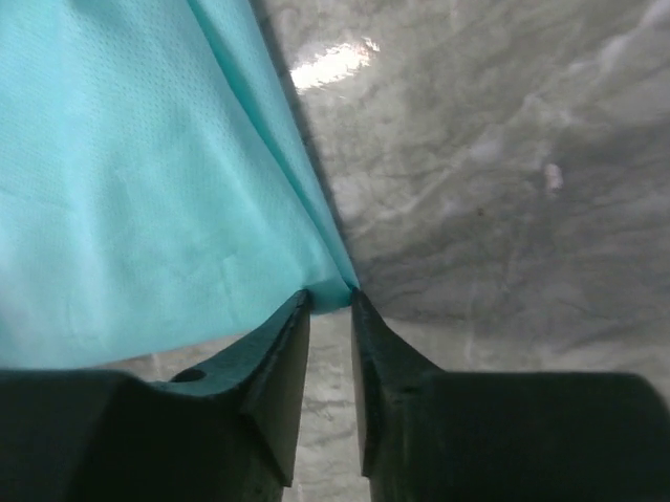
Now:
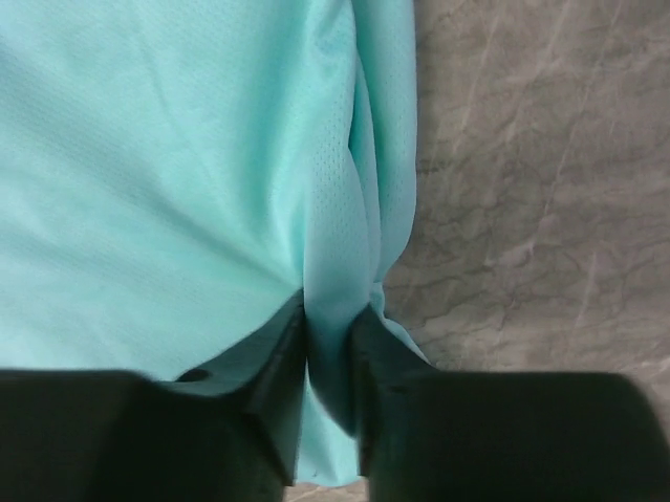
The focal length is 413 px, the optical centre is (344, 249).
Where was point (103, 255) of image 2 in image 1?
out of view
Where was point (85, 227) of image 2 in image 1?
out of view
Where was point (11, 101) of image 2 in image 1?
out of view
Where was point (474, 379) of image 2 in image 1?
on the gripper
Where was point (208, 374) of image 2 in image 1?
on the gripper
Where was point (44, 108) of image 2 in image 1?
out of view
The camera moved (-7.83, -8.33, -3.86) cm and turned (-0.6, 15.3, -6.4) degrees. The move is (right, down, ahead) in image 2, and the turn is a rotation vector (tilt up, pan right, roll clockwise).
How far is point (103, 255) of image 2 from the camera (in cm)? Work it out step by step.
Match in image 1: out of view, so can't triangulate
Depth by eye ~ 15.2 cm
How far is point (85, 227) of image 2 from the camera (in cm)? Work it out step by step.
Match in image 1: out of view, so can't triangulate
Depth by eye ~ 14.9 cm
